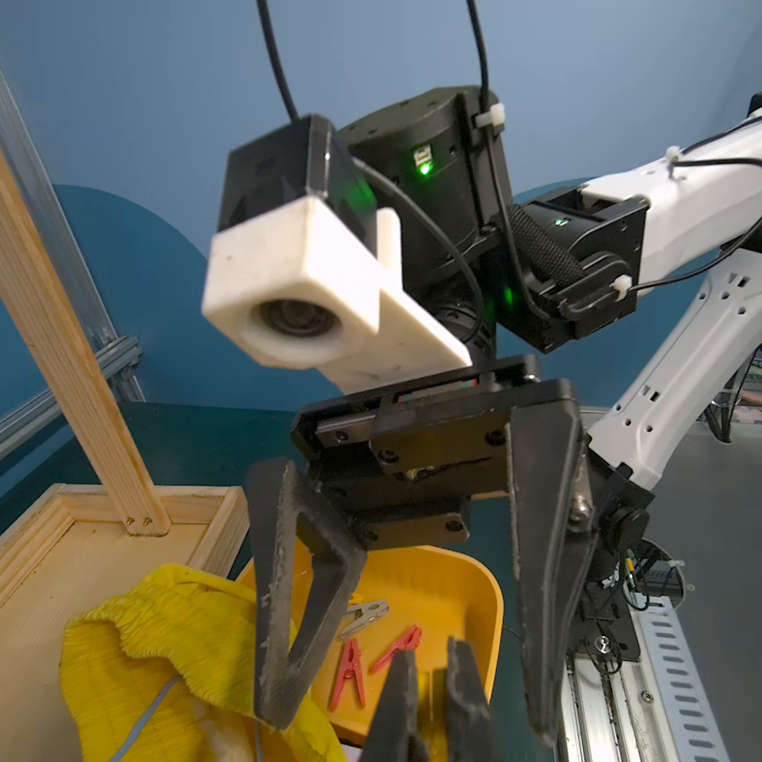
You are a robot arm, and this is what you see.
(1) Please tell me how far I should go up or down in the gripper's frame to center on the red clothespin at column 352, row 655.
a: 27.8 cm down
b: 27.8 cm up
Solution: a
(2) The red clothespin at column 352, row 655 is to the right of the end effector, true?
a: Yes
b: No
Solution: b
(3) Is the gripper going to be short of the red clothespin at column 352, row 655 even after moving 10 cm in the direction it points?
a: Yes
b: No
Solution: a
